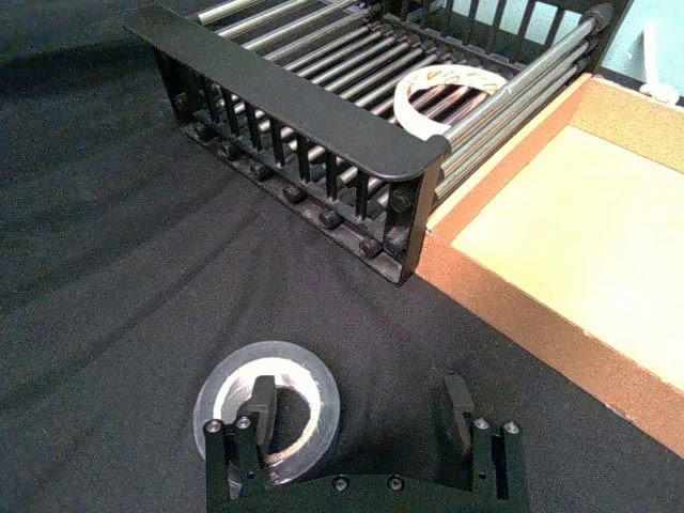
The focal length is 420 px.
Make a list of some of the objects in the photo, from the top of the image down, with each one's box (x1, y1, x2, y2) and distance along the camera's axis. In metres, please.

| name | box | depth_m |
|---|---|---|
| black metal dish rack | [127, 0, 628, 283] | 0.275 |
| white plastic object | [639, 21, 680, 105] | 0.338 |
| white tape roll | [393, 64, 507, 140] | 0.291 |
| brown cardboard box | [418, 75, 684, 456] | 0.250 |

